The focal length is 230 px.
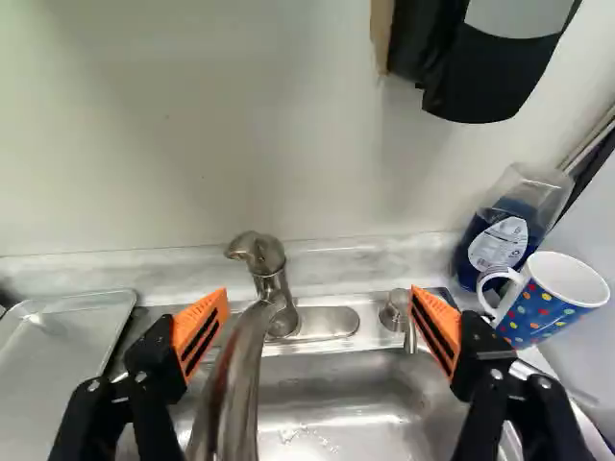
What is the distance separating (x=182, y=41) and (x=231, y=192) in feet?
0.554

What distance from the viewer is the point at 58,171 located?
0.285 meters

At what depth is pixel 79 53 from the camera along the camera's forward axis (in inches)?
8.24

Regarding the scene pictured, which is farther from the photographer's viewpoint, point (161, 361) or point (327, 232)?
point (327, 232)

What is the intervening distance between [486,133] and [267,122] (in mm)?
283

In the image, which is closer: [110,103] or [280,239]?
[110,103]

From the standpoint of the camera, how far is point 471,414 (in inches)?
3.47

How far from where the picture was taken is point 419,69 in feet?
0.649

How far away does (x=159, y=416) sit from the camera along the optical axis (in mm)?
88

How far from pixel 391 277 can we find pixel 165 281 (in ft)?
1.369

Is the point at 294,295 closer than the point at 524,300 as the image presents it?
No

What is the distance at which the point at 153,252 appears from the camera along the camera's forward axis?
1.269 feet

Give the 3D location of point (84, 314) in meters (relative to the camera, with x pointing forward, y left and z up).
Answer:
(0.399, 0.417, -0.134)

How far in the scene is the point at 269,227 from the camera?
379 mm

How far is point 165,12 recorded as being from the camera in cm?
19.8

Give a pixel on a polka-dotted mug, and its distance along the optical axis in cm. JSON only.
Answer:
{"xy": [550, 299], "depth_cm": 26.8}

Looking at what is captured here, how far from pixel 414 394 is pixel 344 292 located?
21.7 centimetres

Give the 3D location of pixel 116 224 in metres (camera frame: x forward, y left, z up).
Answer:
(0.350, 0.310, 0.024)
